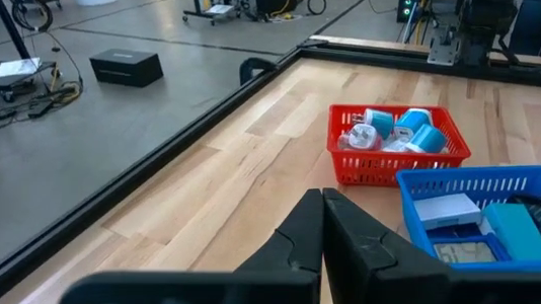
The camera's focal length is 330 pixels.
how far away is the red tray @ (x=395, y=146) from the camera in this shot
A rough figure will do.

Roughly 38 centimetres.

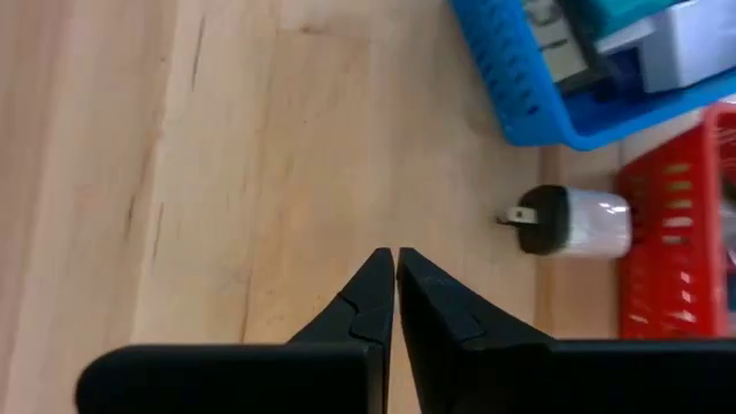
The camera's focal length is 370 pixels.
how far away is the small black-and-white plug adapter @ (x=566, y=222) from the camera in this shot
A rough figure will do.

Roughly 16 centimetres.

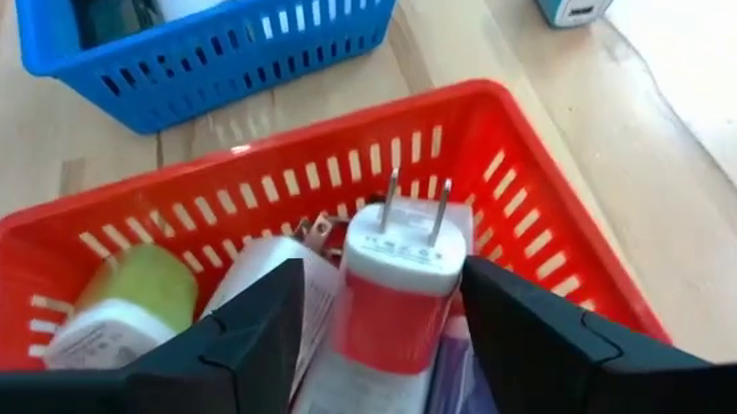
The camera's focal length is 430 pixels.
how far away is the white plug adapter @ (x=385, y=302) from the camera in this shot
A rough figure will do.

Roughly 11 centimetres.

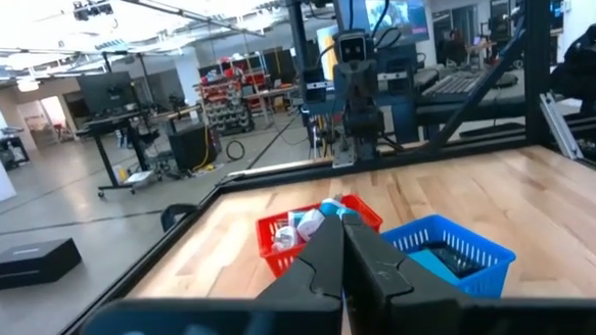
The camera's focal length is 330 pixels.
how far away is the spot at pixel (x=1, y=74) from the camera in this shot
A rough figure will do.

Roughly 475 centimetres.

